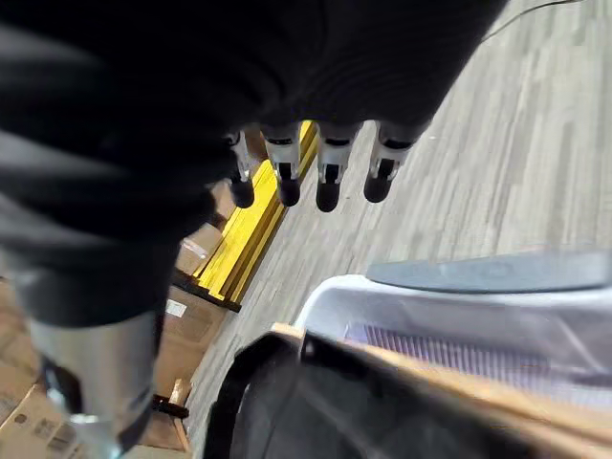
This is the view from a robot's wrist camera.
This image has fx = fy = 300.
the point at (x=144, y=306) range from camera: 7.6 centimeters
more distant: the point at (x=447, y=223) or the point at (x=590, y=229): the point at (x=447, y=223)
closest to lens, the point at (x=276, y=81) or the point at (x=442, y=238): the point at (x=276, y=81)
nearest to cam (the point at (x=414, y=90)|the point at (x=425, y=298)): the point at (x=414, y=90)
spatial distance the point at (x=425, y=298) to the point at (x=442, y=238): 68.0 centimeters
